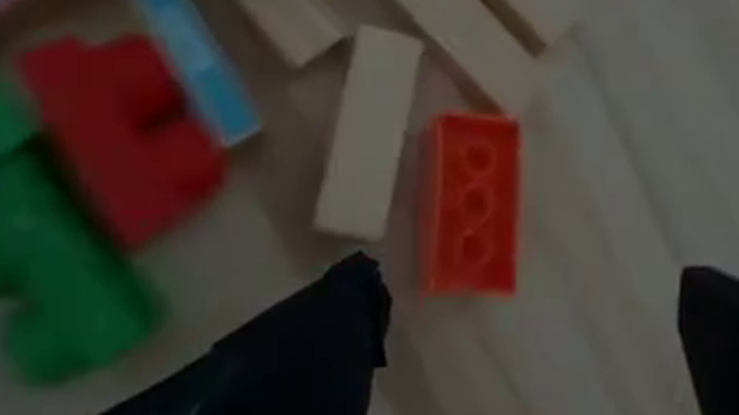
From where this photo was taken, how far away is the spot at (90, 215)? It's 232 millimeters away.
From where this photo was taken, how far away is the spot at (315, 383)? It's 79 millimeters away.
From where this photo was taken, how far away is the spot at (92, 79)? It's 228 millimeters away.
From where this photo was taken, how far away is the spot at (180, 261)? It's 256 millimeters away.
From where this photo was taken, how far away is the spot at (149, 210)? It's 224 millimeters away.
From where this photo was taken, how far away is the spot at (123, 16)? It's 250 millimeters away.
